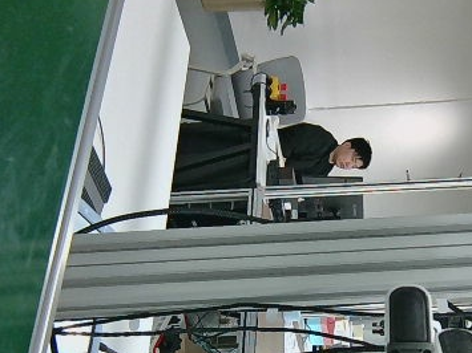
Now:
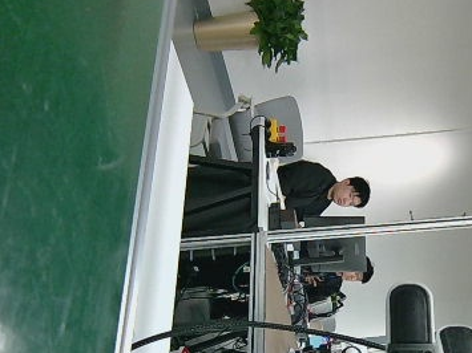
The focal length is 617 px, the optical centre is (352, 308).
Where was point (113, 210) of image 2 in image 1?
[69, 41]
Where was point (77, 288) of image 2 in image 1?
[30, 86]
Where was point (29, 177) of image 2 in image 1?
out of view
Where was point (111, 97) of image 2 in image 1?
out of view
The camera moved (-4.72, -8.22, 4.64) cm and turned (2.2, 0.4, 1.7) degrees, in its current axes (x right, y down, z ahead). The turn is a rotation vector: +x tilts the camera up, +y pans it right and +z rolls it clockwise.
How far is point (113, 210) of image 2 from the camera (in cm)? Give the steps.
Same point in image 1: (69, 41)
Lens distortion: small
With the camera's turn undone = (69, 41) rotated by (-2.2, -0.4, -1.7) degrees = (61, 76)
Parallax in y = 76 - 210 = -134 px
Pixels from centre = 76 - 308 = -232 px
Depth = (focal length * move down - pixels from centre * move ahead) / parallax = (617 * (-8.22) - (-232) * 4.64) / (-134) = (-5071.74 - (-1076.48)) / (-134) = -3995.26 / (-134) = 29.8 cm
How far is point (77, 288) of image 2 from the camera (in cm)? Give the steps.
Same point in image 1: (30, 86)
Lens distortion: small
With the camera's turn undone = (30, 86) rotated by (-2.2, -0.4, -1.7) degrees = (23, 121)
Parallax in y = 121 - 288 = -167 px
Pixels from centre = 121 - 308 = -187 px
Depth = (focal length * move down - pixels from centre * move ahead) / parallax = (617 * (-8.22) - (-187) * 4.64) / (-167) = (-5071.74 - (-867.68)) / (-167) = -4204.06 / (-167) = 25.2 cm
